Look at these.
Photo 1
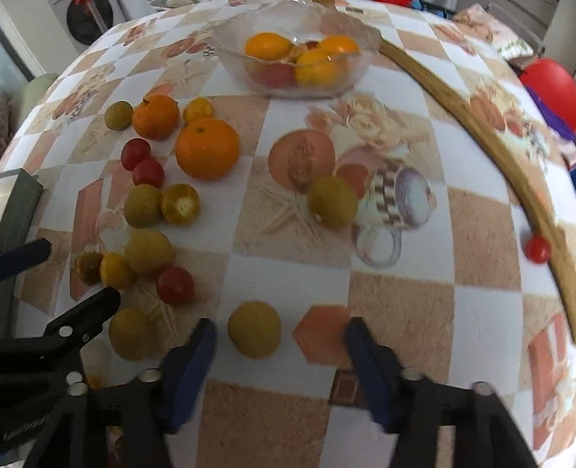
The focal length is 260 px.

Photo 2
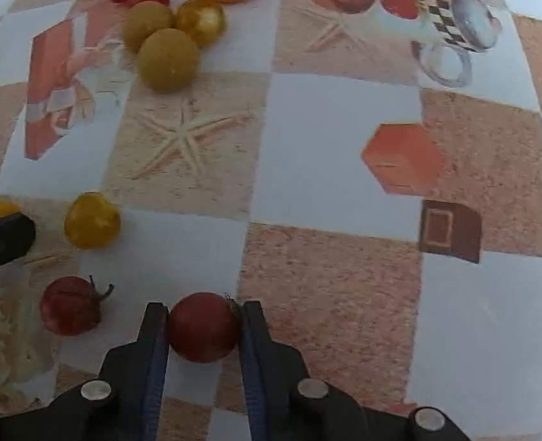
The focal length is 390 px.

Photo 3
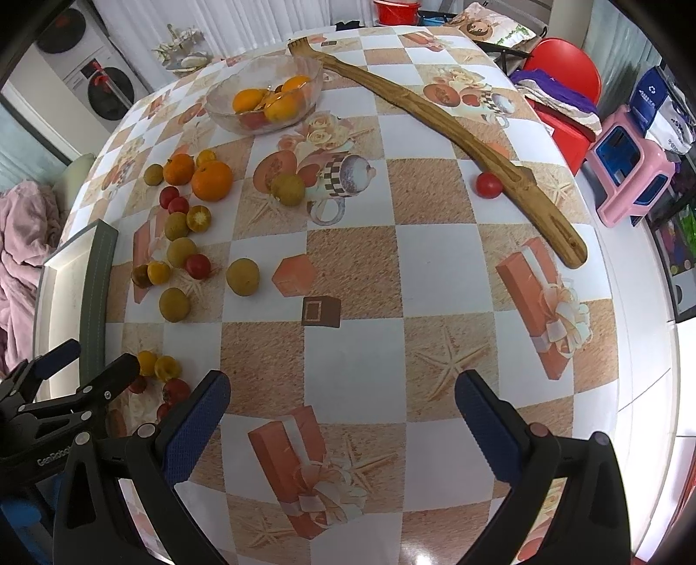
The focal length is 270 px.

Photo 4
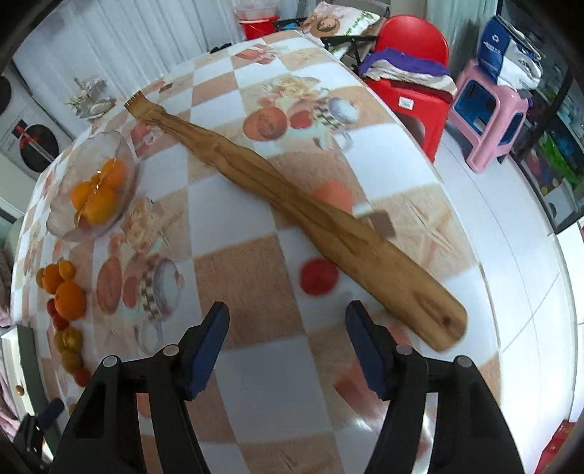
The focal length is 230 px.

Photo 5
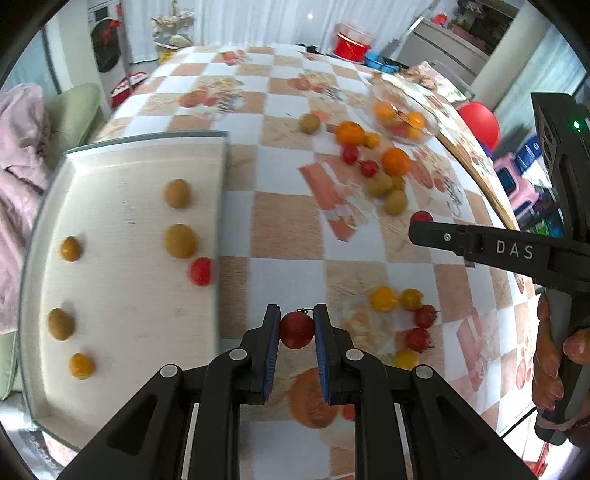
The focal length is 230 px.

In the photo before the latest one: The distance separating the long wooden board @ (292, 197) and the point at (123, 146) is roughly 6.8 in.
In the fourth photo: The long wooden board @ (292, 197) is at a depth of 5.4 in.
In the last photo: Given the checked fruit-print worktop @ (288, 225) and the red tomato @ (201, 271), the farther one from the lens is the checked fruit-print worktop.
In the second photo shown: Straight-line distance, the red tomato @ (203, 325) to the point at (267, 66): 4.3 in.
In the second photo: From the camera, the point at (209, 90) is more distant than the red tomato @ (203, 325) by 2.0 in.
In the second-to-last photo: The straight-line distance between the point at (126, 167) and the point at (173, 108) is 5.0 in.
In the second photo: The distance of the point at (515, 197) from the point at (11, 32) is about 11.4 in.
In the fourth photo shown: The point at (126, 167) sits 6.4 in from the camera.
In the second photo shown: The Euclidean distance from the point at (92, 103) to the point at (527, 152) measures 7.7 in.
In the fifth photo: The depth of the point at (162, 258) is 6.4 in.
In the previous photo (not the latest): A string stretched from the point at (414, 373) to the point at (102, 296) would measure 9.0 in.
